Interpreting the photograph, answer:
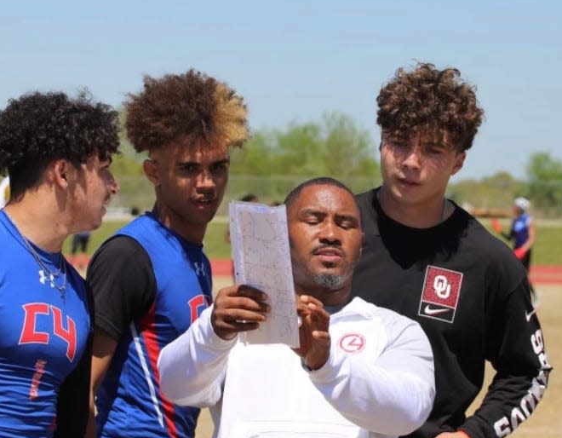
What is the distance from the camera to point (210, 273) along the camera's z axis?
4.33 m

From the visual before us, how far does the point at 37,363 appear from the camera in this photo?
325 centimetres

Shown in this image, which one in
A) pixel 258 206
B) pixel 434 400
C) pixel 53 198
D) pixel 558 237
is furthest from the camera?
pixel 558 237

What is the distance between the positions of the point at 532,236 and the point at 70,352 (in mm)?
20340

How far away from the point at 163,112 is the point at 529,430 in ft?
24.1

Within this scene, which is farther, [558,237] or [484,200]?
[484,200]

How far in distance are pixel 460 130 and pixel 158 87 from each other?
1073 millimetres

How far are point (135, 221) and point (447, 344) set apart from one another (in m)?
1.12

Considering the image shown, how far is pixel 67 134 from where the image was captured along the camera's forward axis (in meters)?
3.38

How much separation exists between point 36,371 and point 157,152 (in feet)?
4.10

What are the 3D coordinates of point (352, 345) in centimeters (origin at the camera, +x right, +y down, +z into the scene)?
(19, 34, 334)

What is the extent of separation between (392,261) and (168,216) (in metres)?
0.78

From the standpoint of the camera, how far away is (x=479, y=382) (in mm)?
4143

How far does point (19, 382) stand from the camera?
10.6 feet

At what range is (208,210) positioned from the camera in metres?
4.21

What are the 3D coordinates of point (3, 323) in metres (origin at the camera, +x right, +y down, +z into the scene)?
(-0.71, 0.27, 3.15)

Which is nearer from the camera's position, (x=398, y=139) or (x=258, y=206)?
(x=258, y=206)

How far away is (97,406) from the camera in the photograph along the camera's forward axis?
13.2 ft

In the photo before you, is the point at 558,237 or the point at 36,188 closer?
the point at 36,188

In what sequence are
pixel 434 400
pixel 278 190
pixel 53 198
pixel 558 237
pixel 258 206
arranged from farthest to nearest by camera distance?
pixel 278 190 > pixel 558 237 > pixel 434 400 > pixel 53 198 > pixel 258 206

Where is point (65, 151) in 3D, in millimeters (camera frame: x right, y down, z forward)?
(-590, -185, 3387)

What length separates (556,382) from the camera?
13.3 m

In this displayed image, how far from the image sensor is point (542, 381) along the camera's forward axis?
4.20 metres
